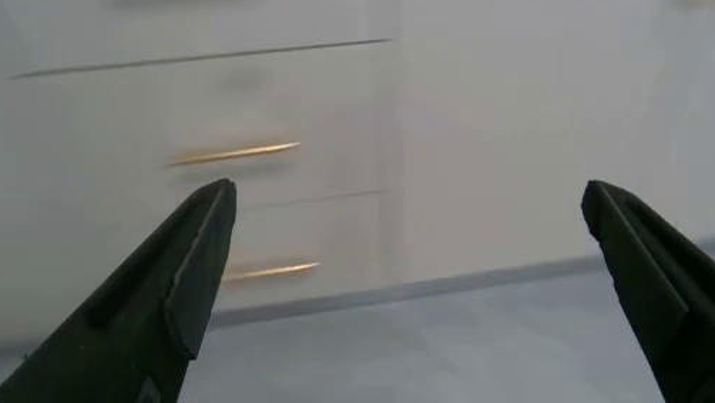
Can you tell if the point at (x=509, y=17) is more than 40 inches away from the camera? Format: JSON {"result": false}
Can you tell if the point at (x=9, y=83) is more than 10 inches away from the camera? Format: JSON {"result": true}
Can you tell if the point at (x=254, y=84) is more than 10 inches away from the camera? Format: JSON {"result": true}
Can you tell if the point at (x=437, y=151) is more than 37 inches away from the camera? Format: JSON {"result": false}
